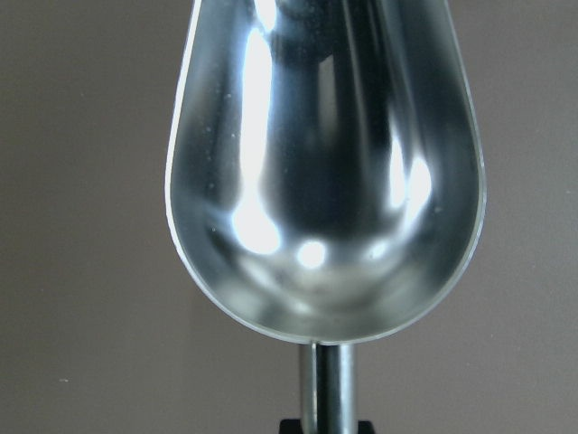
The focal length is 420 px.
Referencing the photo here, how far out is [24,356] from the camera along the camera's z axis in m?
0.296

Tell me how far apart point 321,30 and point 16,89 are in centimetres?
24.7

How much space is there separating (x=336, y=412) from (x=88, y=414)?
24.7 cm

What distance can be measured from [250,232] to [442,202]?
0.249 ft

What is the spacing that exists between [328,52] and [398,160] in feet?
0.161

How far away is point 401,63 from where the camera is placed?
0.165m

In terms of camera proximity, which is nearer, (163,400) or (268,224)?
(268,224)

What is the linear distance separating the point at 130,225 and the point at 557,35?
1.032 ft

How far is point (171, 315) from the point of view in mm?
290

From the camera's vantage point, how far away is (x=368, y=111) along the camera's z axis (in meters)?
0.160

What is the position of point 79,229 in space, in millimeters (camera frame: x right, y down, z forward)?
(-148, 9, 293)

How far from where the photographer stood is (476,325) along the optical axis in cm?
27.9

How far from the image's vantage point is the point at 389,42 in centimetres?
16.3

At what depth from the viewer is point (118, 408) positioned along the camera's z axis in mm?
293

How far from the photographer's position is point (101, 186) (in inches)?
11.50

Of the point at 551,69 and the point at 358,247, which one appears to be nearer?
the point at 358,247

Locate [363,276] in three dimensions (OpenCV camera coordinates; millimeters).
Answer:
(27, 22, 153)

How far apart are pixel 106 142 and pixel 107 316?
0.122 metres

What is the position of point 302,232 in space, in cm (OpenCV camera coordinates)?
(0.4, 0.6, 15.6)

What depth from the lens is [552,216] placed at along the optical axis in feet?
0.905
